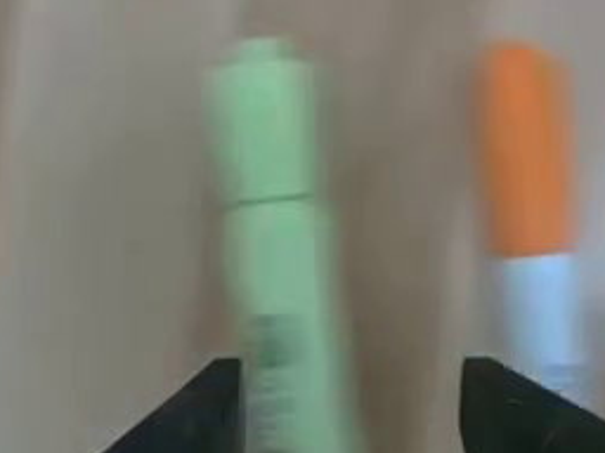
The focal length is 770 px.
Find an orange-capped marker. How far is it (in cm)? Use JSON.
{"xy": [525, 102], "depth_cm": 13.5}
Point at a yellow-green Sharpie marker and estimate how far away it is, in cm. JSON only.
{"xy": [280, 258], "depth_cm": 13.2}
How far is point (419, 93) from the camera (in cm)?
14.1
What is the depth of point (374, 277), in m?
0.14
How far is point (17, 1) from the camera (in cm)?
14.9
